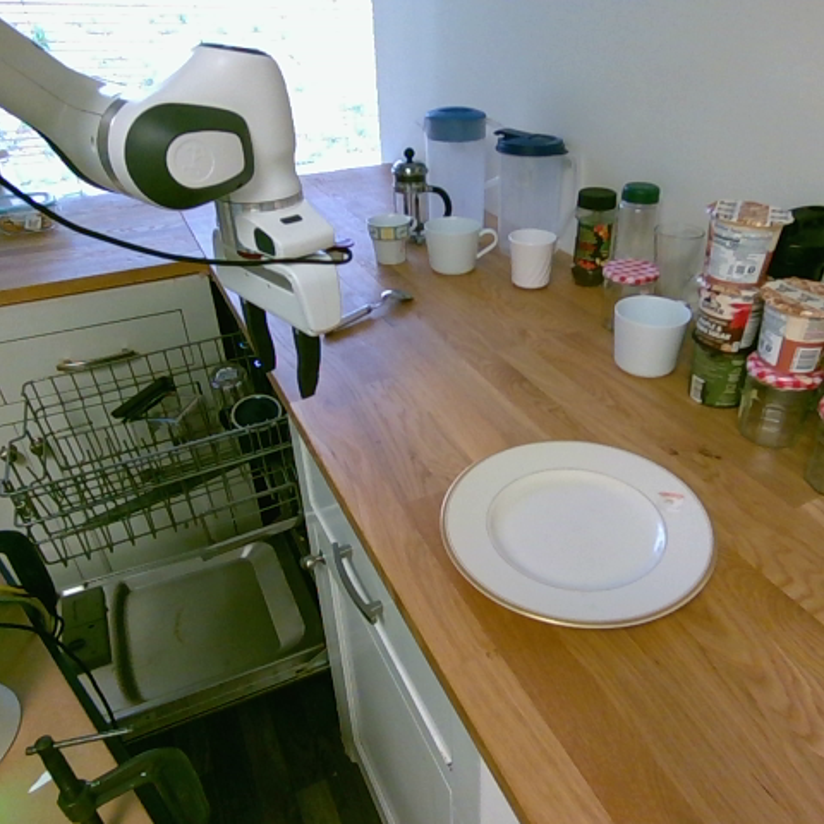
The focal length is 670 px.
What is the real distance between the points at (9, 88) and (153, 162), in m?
0.133
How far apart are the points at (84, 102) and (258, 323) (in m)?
0.272
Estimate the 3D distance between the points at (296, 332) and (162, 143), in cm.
22.6
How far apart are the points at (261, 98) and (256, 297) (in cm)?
20.9
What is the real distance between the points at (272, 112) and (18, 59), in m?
0.198
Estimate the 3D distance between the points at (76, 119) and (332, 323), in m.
0.280
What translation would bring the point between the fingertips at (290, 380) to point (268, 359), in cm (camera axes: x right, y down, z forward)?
-3.1, -2.6, 1.5
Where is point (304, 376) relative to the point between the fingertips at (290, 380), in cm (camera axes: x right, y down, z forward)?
2.9, -0.1, -5.2
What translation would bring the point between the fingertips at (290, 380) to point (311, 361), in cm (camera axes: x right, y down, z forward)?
3.8, -1.8, -5.7
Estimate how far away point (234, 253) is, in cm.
73.8
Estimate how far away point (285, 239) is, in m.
0.630
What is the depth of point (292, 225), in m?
0.647
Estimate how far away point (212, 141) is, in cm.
56.6
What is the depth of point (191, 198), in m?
0.576
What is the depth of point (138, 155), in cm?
54.1
